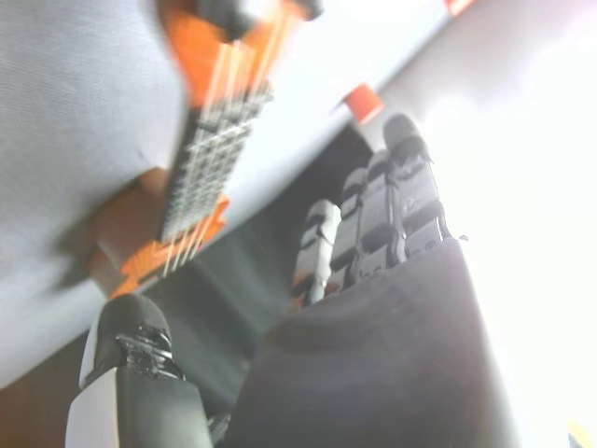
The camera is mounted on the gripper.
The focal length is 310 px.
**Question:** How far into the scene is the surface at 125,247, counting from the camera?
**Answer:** Maybe 6.8 in.

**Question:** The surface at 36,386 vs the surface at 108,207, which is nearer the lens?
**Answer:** That would be the surface at 108,207.

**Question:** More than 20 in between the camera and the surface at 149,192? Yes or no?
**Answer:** no

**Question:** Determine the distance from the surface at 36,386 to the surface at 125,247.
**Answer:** Somewhere around 21.5 in.

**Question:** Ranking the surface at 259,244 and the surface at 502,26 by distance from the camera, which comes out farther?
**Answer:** The surface at 259,244, it's more distant.

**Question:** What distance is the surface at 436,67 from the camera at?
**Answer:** 15.4 in or so.

